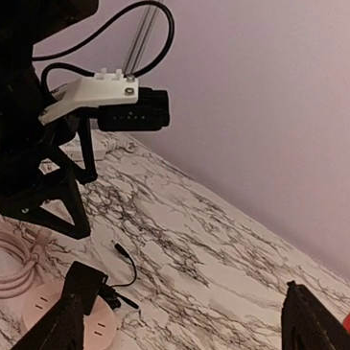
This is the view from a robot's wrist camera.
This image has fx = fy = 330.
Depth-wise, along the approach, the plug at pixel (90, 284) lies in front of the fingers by 14cm.
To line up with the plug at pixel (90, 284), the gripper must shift left.
